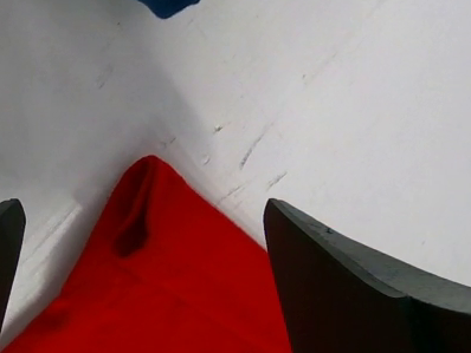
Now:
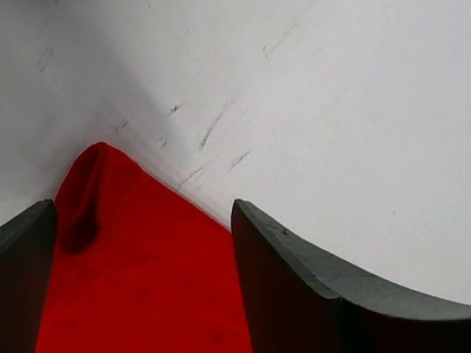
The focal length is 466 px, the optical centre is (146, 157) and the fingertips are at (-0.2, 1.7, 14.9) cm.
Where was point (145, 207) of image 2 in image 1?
[187, 220]
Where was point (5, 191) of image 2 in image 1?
[58, 199]
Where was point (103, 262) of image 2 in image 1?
[145, 269]
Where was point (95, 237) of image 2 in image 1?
[143, 243]
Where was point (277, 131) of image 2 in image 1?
[313, 155]
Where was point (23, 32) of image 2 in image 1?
[87, 51]
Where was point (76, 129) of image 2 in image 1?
[127, 143]
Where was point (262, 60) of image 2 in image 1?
[301, 87]
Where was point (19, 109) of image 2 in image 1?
[78, 121]
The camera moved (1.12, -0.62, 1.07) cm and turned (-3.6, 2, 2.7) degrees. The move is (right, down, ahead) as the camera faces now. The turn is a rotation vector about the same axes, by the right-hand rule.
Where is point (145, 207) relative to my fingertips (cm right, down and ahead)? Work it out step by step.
Match in image 1: (187, 220)
Lens distortion: small
Without the rotation = (187, 220) rotated by (3.6, -2, -2.7) degrees = (173, 189)
Parallax in x = 173 - 145 = 28 px
Pixels from centre = 173 - 146 = 27 px
Depth = (focal length * move right - pixels from centre * move ahead) / parallax = (466 * 1.12 - 27 * 1.07) / 28 = (521.92 - 28.89) / 28 = 493.03 / 28 = 17.6 cm
Right of the camera = (x - centre x) * depth / focal length = (145 - 146) * 17.6 / 466 = 0.0 cm
Down from the camera = (y - centre y) * depth / focal length = (207 - 157) * 17.6 / 466 = 1.9 cm
Offset = (right, down, depth) - fingertips = (0.0, 1.9, 17.6) - (-0.2, 1.7, 14.9) = (0.2, 0.2, 2.7) cm
Would the fingertips close on that exact spot? no
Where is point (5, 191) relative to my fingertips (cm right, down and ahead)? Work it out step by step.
Match in image 1: (58, 199)
Lens distortion: small
Without the rotation = (58, 199) rotated by (3.6, -2, -2.7) degrees = (43, 174)
Parallax in x = 43 - 5 = 38 px
Pixels from centre = 43 - 146 = -103 px
Depth = (focal length * move right - pixels from centre * move ahead) / parallax = (466 * 1.12 - (-103) * 1.07) / 38 = (521.92 - (-110.21)) / 38 = 632.13 / 38 = 16.6 cm
Right of the camera = (x - centre x) * depth / focal length = (5 - 146) * 16.6 / 466 = -5.0 cm
Down from the camera = (y - centre y) * depth / focal length = (191 - 157) * 16.6 / 466 = 1.2 cm
Offset = (right, down, depth) - fingertips = (-5.0, 1.2, 16.6) - (-0.2, 1.7, 14.9) = (-4.8, -0.5, 1.7) cm
Would the fingertips close on that exact spot? maybe
